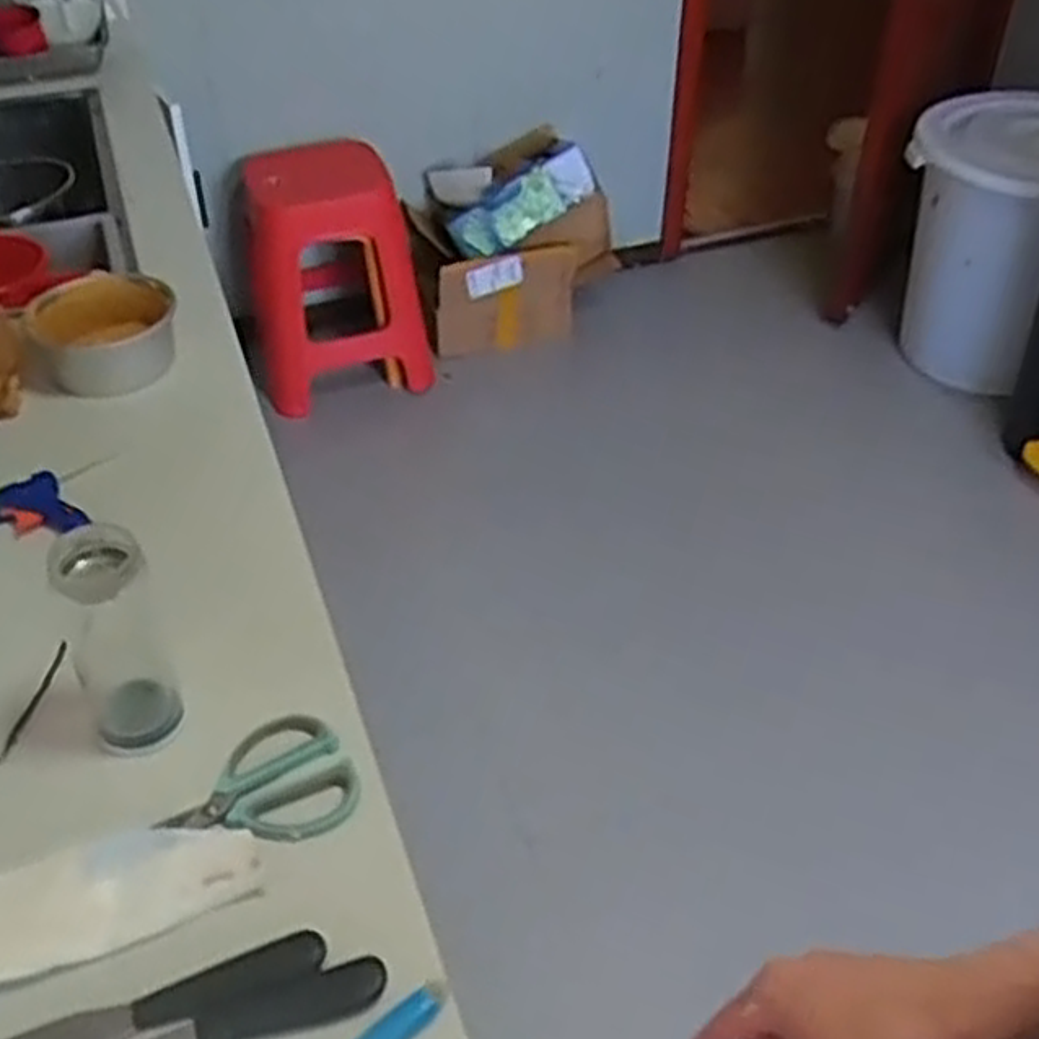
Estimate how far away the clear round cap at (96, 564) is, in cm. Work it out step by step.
Edges: (47, 563), (146, 563)
Physical span ≈ 7.1 cm
Span in the image = 146 - 47 = 99 px
Focal length ≈ 1140 px
Depth = focal length * physical span / span in the image = 1140 * 7.1 / 99 = 81.8 cm
